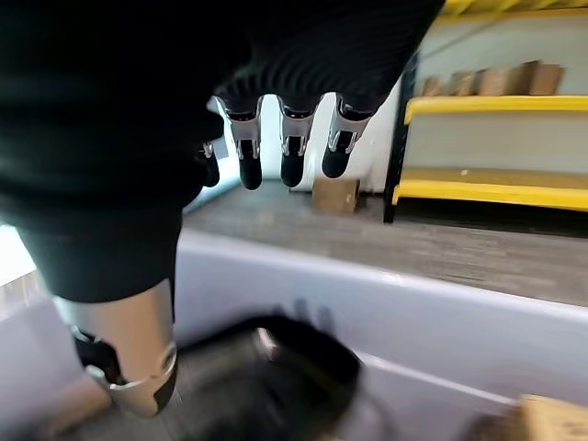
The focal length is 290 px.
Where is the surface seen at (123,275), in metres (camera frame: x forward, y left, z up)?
(0.065, 0.035, -0.009)

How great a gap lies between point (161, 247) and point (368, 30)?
0.214ft

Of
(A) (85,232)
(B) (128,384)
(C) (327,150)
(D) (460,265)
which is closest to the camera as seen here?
(A) (85,232)

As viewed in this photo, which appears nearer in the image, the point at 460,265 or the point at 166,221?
the point at 166,221

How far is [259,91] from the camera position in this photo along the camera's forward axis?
0.248ft

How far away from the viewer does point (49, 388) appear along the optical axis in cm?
21.2

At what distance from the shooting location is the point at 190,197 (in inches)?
2.57

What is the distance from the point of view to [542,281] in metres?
0.929

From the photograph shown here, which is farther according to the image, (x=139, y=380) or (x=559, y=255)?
(x=559, y=255)

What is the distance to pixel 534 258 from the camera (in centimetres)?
103.7

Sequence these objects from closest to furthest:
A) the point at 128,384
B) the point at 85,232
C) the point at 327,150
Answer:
the point at 85,232 < the point at 128,384 < the point at 327,150

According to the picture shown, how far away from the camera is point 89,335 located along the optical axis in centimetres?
7.1

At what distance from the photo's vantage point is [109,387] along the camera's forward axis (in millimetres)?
79

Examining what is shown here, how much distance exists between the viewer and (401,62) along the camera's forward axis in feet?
0.235

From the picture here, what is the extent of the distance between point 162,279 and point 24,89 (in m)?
0.045

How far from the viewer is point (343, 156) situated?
164mm

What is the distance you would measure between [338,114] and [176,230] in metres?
0.098

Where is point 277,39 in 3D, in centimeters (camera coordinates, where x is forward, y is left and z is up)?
(5.9, 0.0, 4.0)

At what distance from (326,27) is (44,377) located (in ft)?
0.918

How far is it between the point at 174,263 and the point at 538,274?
1263 mm

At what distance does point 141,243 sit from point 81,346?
0.115 ft

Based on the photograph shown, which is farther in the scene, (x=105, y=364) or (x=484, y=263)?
(x=484, y=263)

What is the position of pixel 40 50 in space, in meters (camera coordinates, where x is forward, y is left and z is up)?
(0.039, 0.033, 0.026)
